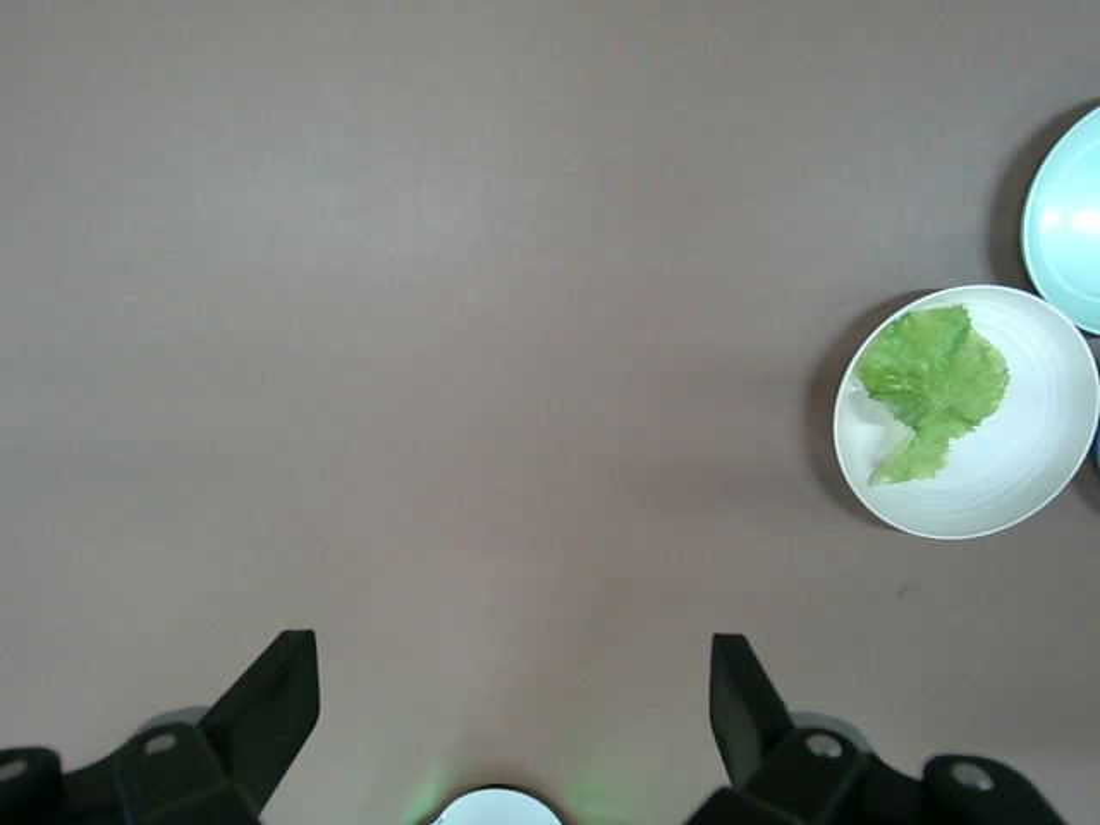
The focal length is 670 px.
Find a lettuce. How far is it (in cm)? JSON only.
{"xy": [934, 380], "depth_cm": 58.0}
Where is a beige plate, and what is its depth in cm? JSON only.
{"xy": [1025, 473], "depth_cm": 59.1}
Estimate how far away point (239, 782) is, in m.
0.116
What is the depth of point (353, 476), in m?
0.638
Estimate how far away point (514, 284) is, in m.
0.595
